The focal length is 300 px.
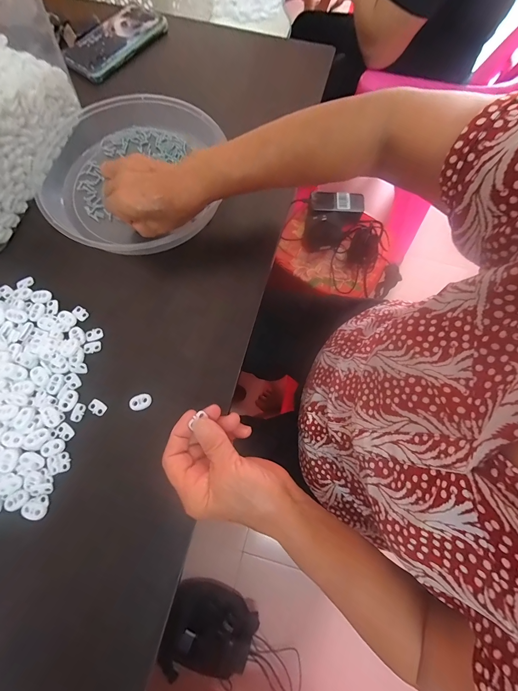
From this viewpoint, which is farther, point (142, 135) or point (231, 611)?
point (231, 611)

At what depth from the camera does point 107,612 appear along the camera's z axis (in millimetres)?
352

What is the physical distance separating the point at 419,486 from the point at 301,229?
2.151ft

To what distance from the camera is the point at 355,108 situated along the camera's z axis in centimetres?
25.7

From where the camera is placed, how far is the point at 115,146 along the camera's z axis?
0.415m

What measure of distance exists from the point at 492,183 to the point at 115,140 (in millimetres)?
457

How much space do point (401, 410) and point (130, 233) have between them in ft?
1.209

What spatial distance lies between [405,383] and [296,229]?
0.602 m

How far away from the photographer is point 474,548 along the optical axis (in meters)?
0.193

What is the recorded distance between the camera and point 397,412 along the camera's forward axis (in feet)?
0.839

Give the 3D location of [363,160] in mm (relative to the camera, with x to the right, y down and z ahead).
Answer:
(101, -179, 286)

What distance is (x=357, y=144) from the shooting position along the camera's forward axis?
0.900 ft

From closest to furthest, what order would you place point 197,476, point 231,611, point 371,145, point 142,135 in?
point 197,476
point 371,145
point 142,135
point 231,611

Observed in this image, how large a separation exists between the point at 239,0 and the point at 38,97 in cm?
62.7

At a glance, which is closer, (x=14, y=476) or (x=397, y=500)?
(x=397, y=500)

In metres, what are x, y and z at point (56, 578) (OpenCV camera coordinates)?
(-0.223, 0.257, 0.326)

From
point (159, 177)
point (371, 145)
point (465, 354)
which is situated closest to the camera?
point (465, 354)

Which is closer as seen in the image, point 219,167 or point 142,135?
point 219,167

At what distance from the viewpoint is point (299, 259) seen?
72.9 cm

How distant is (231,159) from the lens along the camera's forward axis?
29.5cm

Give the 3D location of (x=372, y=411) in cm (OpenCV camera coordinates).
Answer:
(10.9, 6.4, 28.5)

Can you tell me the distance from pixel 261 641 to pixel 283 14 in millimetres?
1620

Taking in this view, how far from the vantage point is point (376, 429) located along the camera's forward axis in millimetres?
275
